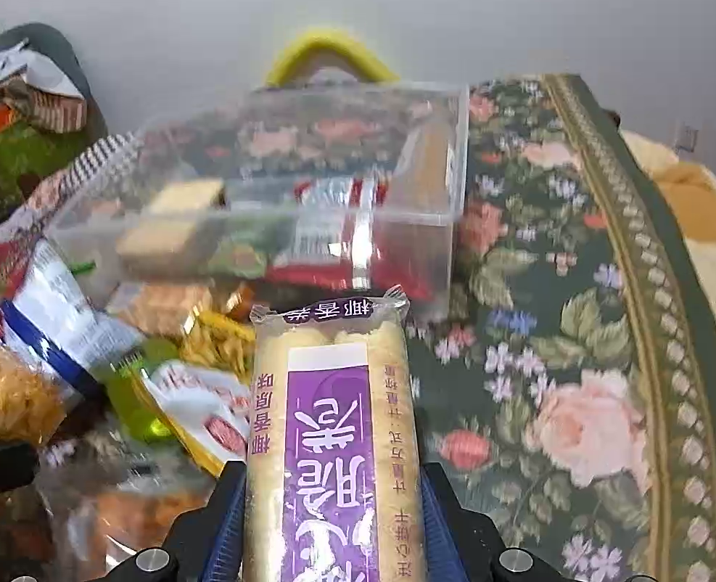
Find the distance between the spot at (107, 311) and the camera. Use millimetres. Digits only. 241
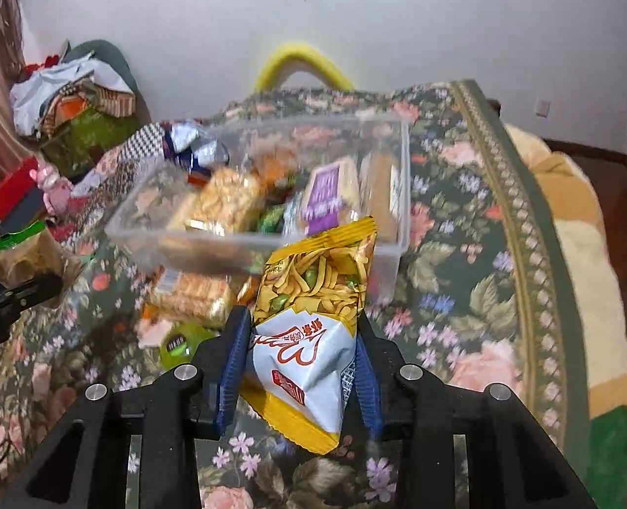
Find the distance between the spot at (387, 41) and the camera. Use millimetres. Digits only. 1066
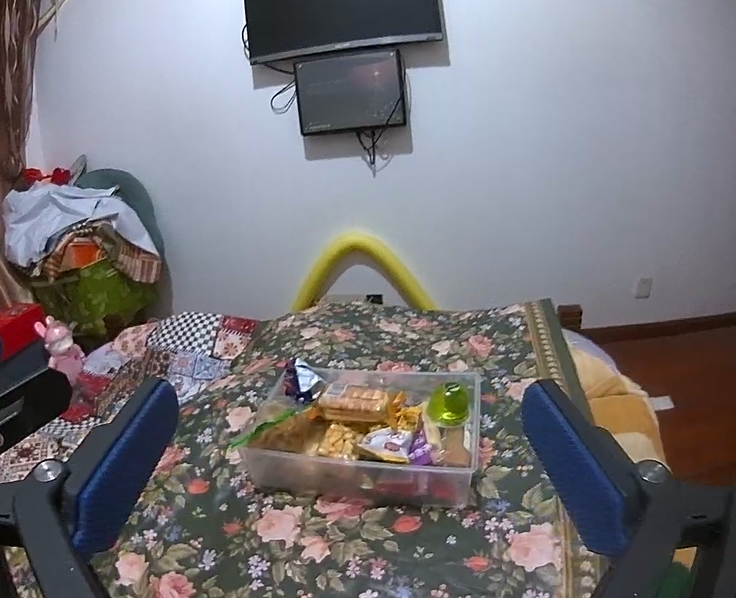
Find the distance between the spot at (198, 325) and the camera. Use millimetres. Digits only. 1119
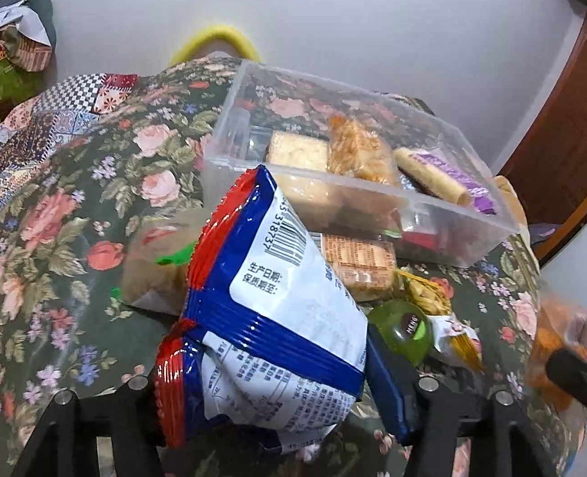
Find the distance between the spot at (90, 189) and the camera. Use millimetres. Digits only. 183
